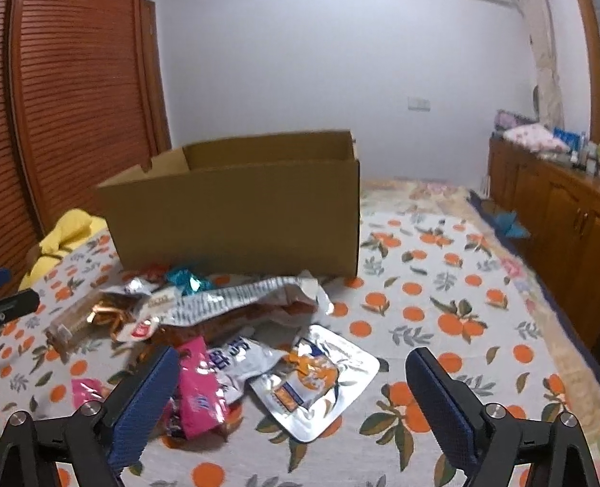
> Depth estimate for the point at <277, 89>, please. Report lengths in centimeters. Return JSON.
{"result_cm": 192.8}
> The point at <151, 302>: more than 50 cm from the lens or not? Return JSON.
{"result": false}
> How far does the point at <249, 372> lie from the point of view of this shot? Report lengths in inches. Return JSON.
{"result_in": 7.4}
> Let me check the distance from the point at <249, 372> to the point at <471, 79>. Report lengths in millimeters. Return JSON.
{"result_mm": 2319}
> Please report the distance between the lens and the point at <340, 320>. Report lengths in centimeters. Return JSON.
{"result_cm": 24.8}
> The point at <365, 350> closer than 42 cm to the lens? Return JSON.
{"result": true}
